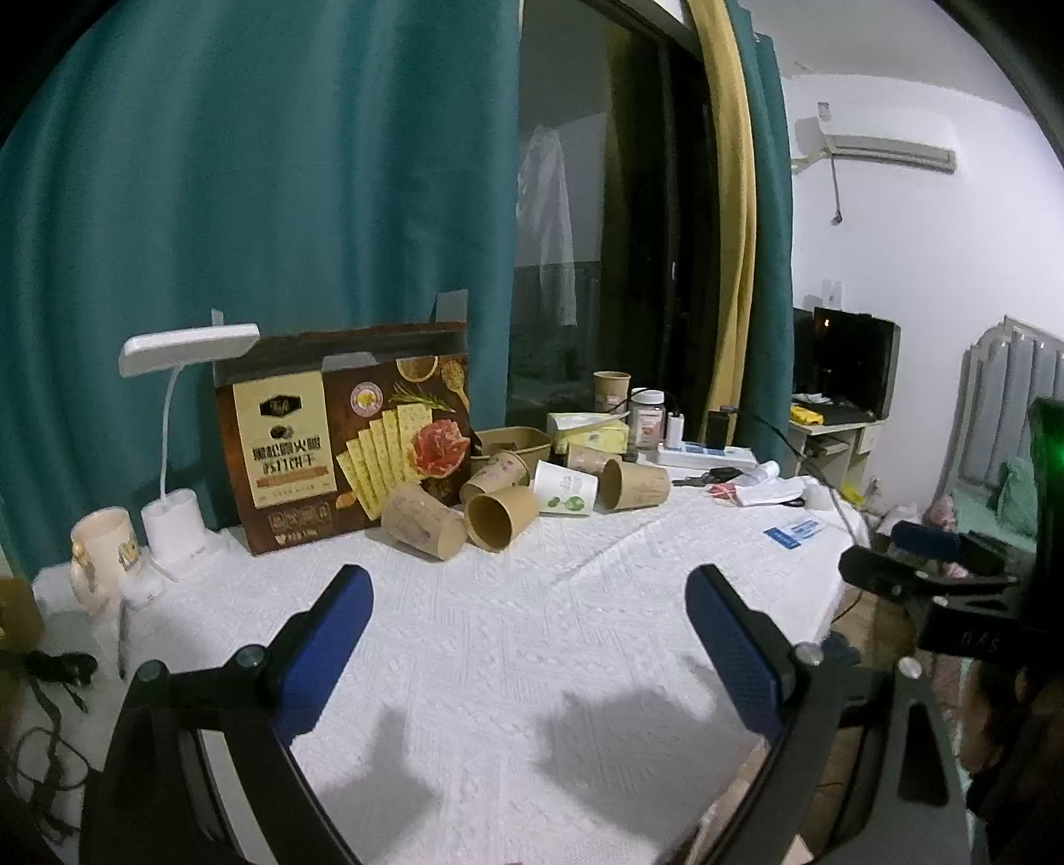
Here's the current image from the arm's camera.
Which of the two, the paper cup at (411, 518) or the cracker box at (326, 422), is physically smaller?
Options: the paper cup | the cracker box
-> the paper cup
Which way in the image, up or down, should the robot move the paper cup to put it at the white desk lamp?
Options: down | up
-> up
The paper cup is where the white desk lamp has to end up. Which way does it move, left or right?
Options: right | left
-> right
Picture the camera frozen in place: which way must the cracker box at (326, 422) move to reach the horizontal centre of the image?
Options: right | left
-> right
